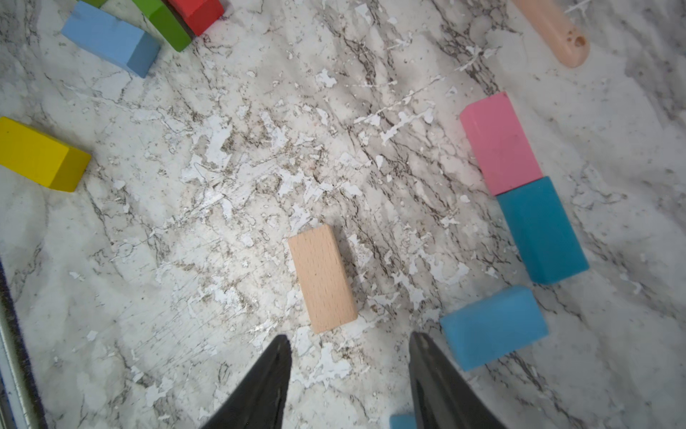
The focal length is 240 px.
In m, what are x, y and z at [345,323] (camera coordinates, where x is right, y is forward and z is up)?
(0.001, 0.150, -0.064)

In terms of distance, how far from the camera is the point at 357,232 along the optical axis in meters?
0.170

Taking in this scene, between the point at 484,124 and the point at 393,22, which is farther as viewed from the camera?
the point at 393,22

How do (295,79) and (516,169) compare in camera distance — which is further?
(295,79)

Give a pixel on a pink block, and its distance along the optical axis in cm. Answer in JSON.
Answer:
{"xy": [498, 142], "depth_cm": 16.1}

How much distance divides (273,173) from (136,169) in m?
0.104

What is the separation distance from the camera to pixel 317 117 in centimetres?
18.1

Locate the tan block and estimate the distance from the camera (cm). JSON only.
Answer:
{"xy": [322, 276], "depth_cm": 15.3}

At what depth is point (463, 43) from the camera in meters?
0.184

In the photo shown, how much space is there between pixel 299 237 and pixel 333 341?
70 millimetres

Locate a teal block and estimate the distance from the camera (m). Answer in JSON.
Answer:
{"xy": [541, 230], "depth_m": 0.154}

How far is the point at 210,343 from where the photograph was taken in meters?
0.165

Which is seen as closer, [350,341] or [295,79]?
[350,341]

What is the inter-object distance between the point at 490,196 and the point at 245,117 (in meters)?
0.188

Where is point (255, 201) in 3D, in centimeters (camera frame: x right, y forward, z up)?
(-6.4, 17.5, 0.8)

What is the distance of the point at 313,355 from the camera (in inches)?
6.38

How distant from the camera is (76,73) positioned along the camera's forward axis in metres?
0.191

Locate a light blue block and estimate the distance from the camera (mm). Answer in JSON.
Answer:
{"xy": [493, 326], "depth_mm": 148}

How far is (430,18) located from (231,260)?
228mm

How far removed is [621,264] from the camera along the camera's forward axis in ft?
0.539

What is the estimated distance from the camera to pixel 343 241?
170mm
